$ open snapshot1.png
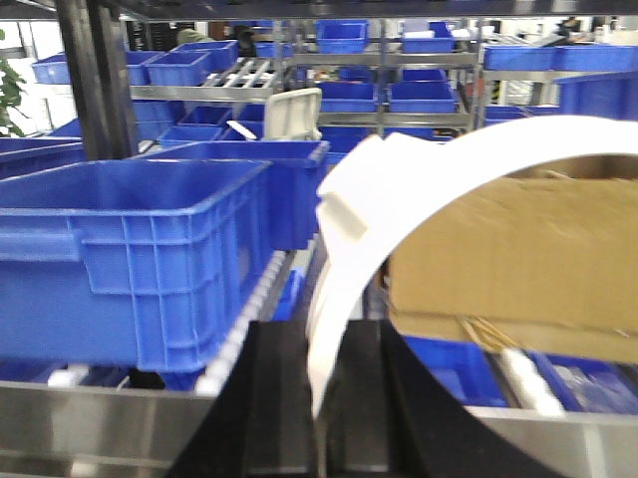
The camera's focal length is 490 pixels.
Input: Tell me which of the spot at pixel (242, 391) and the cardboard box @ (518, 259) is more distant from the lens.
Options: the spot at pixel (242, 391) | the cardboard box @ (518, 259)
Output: the cardboard box @ (518, 259)
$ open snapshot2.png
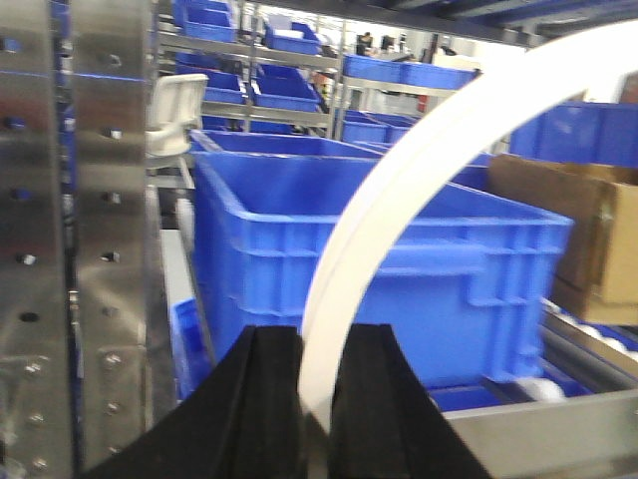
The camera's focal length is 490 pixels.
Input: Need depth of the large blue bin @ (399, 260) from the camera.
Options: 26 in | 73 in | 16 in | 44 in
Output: 16 in
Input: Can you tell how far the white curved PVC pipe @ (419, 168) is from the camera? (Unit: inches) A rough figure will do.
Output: 4 in.
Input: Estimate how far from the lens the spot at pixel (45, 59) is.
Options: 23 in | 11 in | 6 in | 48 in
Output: 11 in
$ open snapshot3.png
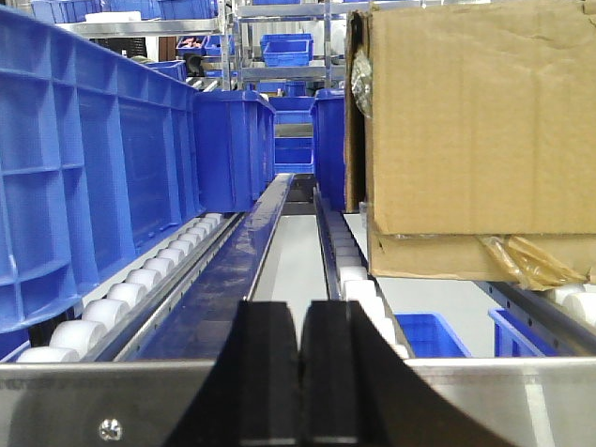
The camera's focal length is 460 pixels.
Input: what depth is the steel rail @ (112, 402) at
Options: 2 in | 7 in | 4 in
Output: 7 in
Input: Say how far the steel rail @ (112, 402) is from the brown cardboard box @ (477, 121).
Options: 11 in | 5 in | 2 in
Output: 11 in
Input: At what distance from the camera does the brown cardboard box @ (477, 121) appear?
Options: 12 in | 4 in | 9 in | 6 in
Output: 12 in
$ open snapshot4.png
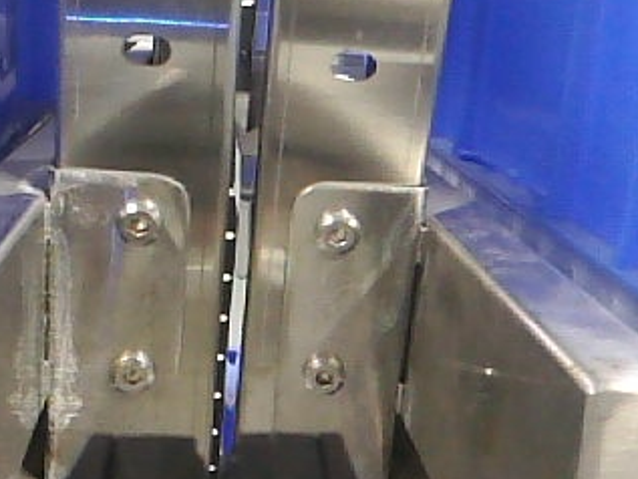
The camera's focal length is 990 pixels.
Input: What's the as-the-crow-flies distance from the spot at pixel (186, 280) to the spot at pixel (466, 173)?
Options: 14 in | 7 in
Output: 7 in
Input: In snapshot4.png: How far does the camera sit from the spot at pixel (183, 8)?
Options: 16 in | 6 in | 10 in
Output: 10 in
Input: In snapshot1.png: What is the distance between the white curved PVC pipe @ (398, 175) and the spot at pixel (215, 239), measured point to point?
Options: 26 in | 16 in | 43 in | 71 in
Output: 16 in
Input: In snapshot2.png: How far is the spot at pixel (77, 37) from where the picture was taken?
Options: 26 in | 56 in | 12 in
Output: 12 in
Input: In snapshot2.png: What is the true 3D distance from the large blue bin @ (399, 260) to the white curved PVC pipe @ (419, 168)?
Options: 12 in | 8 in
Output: 12 in
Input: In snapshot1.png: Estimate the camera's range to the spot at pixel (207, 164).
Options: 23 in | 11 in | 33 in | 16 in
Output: 33 in
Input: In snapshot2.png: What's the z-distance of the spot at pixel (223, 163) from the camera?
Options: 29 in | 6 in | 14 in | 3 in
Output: 29 in
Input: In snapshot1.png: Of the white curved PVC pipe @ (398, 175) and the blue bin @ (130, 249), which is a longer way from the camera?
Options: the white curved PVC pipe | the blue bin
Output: the blue bin
